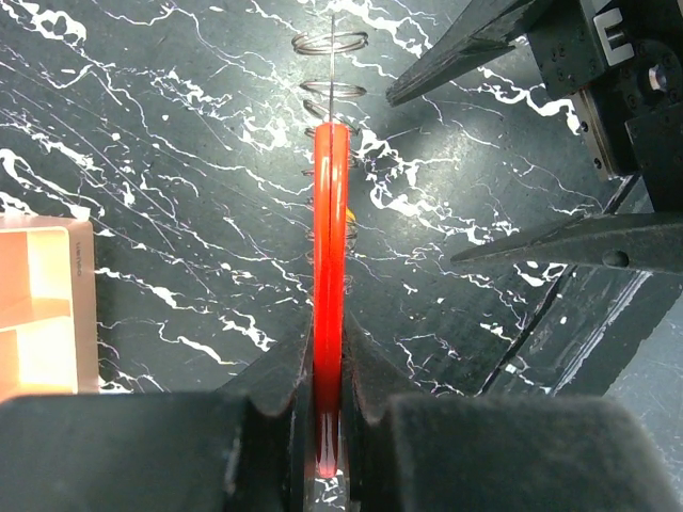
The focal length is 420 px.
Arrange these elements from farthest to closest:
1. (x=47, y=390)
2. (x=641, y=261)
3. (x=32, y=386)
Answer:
(x=32, y=386)
(x=641, y=261)
(x=47, y=390)

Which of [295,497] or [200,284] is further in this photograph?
[200,284]

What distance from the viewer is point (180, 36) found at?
35.9cm

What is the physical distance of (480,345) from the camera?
0.446 metres

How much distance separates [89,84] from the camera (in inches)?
14.36

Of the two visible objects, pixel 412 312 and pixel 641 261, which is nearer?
pixel 641 261

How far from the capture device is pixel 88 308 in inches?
15.78

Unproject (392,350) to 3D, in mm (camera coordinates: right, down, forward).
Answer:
(62, 97, 443)

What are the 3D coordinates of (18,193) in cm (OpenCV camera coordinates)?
(-29.3, -6.1, 38.5)

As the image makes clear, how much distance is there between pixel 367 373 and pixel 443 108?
1.160ft

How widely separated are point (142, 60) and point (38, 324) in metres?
0.265

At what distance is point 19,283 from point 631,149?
48.1cm

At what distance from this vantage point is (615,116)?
195 millimetres

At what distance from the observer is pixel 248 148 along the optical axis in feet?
1.263

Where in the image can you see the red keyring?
(329, 256)

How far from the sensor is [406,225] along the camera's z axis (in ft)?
1.345

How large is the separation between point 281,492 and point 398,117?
370 mm

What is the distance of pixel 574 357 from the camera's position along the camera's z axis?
0.455 m
